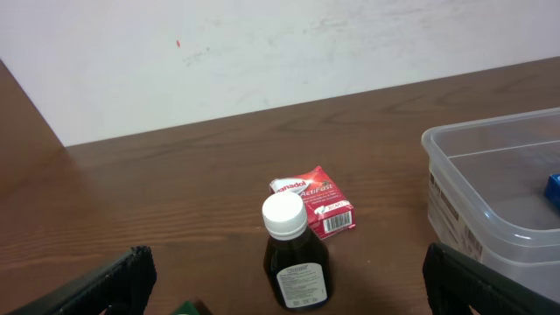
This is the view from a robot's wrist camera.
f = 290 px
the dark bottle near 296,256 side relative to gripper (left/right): Right.
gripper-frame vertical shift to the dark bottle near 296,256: Down: 83 millimetres.
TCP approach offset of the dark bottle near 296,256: 83 millimetres.
